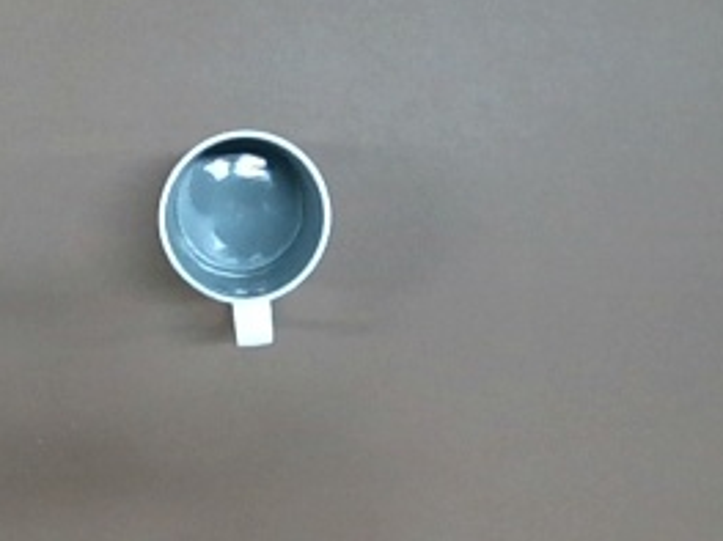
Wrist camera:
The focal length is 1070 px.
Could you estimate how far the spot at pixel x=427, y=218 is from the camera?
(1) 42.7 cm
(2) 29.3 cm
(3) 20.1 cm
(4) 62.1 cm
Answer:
4
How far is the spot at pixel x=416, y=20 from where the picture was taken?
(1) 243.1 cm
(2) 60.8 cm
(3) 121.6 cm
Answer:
2
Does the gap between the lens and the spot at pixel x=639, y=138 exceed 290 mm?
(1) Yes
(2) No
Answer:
1
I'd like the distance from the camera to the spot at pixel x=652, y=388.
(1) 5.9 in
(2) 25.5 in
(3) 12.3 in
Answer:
2
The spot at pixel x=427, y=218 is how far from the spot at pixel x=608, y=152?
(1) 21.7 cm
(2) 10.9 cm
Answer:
2
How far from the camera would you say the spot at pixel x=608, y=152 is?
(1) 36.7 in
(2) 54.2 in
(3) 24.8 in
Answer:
3
